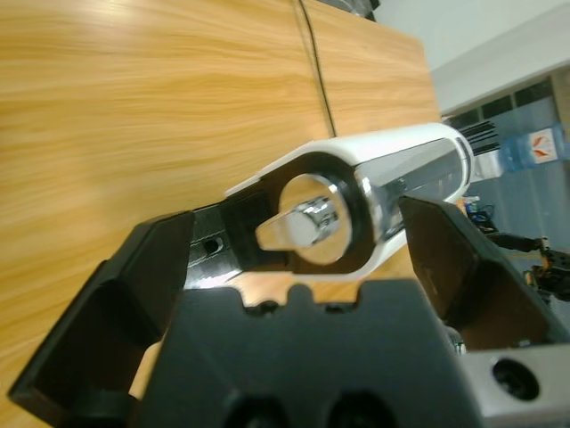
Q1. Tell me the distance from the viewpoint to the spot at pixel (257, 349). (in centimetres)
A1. About 4.6 centimetres

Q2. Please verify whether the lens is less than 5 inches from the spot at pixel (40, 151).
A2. No

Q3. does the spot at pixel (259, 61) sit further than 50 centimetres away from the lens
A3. No

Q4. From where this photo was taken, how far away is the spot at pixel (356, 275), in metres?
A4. About 0.182 metres

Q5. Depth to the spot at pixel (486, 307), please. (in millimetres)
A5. About 73 millimetres

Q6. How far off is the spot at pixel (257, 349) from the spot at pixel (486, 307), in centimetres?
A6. About 6.6 centimetres

